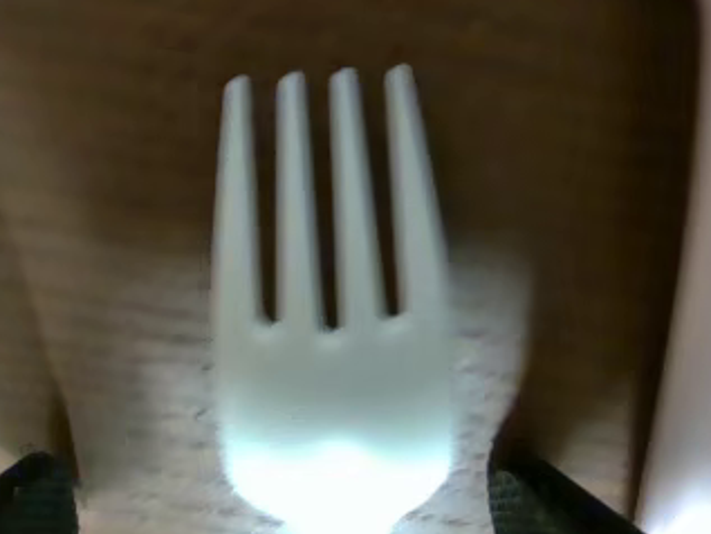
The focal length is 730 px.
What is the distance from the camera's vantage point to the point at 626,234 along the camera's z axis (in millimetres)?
82

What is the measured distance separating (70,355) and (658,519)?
7.9 cm

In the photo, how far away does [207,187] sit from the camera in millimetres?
76

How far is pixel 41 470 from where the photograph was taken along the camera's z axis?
8.4 centimetres

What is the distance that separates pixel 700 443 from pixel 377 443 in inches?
1.61

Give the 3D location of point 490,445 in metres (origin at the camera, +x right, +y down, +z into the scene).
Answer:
(0.017, 0.023, 0.096)

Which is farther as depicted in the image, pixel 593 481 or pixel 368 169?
pixel 593 481

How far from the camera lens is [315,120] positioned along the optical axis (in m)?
0.073

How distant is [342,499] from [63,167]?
52mm

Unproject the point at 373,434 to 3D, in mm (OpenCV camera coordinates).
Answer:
(2, 20, 88)

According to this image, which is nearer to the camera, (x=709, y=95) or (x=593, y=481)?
(x=709, y=95)

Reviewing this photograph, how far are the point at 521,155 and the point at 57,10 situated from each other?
48 millimetres

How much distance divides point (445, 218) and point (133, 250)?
0.113 feet

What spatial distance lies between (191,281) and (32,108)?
0.025m

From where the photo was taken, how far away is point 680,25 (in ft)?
0.233

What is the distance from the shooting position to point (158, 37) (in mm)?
68

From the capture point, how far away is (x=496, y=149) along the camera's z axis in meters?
0.076

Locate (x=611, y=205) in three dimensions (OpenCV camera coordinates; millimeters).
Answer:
(27, -7, 80)

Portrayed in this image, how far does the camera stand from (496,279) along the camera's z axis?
8.4 centimetres

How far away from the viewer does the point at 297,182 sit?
7.4cm
